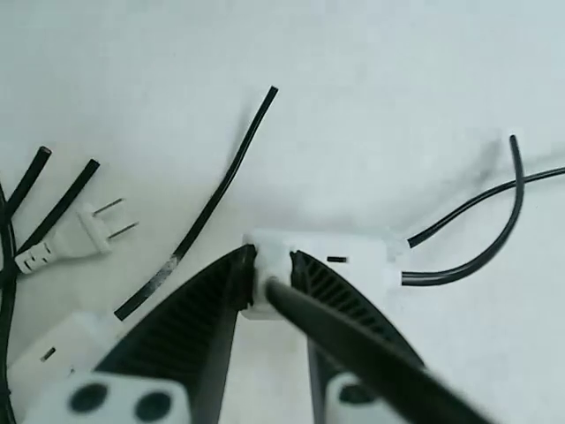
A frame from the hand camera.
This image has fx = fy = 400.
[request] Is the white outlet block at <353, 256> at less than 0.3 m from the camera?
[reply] yes
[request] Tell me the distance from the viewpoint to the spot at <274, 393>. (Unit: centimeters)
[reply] Maybe 18.4 cm.
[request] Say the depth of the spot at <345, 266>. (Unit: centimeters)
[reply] I'd say 15.7 cm.
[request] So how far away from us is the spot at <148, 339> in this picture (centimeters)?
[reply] The depth is 9.0 cm.
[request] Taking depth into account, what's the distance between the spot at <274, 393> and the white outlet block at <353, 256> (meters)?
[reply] About 0.077 m, straight-line.
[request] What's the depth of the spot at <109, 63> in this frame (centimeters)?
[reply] The spot at <109, 63> sits about 22.3 cm away.
